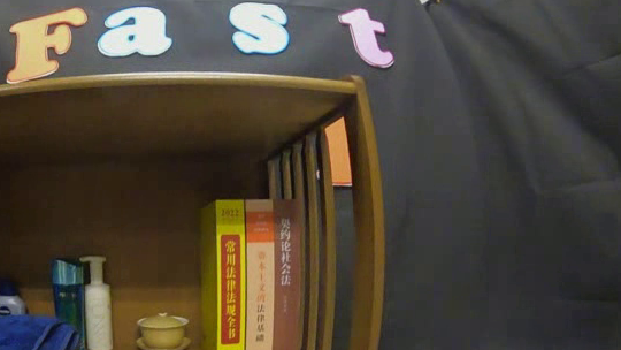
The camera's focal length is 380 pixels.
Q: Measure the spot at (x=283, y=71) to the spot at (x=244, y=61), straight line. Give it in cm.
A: 11.9
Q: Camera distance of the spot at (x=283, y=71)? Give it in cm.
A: 109.3
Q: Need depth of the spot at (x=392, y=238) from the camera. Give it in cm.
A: 111.4
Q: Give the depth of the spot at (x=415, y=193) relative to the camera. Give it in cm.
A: 116.8
